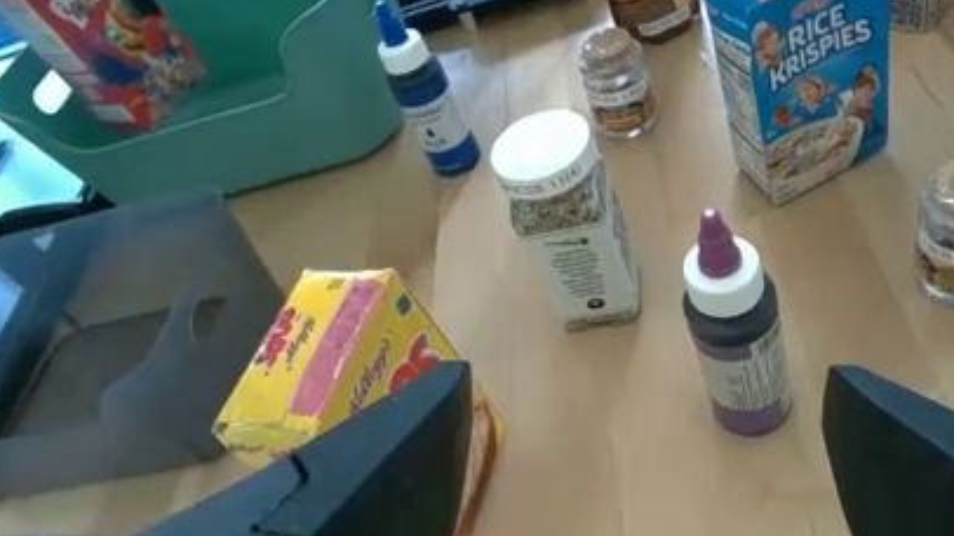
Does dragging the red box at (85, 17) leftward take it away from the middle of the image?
Yes
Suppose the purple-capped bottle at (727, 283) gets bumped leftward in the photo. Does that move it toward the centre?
Yes
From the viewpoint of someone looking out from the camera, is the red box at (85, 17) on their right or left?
Left
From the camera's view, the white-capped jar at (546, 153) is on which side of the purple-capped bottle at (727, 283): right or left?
Left
